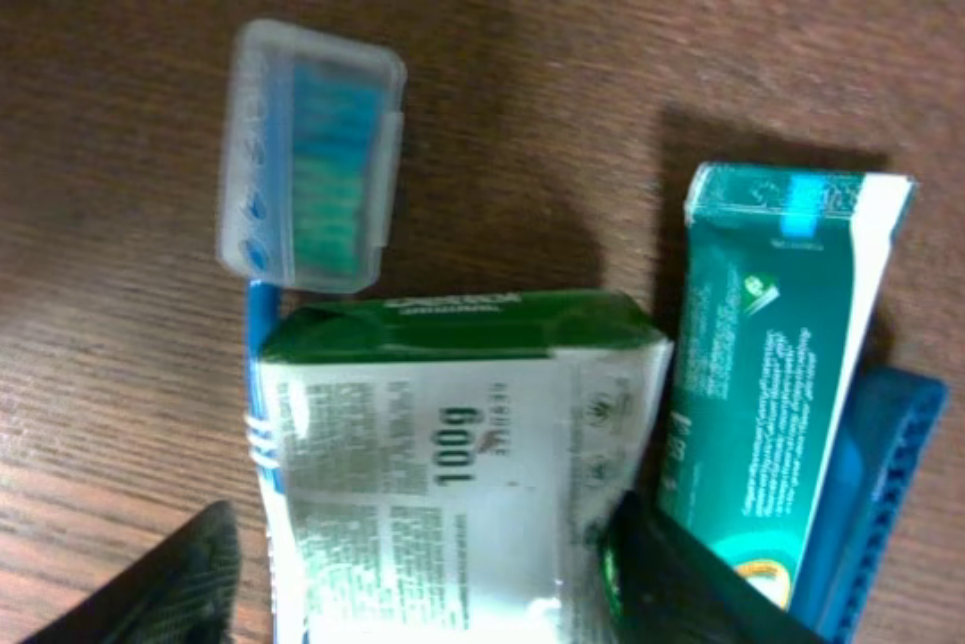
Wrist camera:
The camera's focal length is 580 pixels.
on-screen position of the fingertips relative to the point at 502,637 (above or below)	above
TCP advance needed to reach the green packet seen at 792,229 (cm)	1.3
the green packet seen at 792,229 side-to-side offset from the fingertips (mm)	right by 59
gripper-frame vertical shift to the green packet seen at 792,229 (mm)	up by 47
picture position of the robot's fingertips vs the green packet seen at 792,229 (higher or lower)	lower
